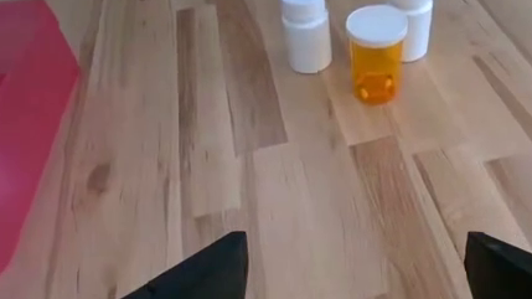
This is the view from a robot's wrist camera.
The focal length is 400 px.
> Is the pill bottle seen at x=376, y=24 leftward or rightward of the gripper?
right
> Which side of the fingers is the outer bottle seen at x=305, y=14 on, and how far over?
2.4 centimeters to the left
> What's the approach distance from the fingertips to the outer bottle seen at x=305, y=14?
24.9 centimeters
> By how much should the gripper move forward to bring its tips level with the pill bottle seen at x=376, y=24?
22.0 centimeters
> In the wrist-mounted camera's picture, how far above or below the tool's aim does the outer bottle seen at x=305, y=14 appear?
6.6 centimeters up
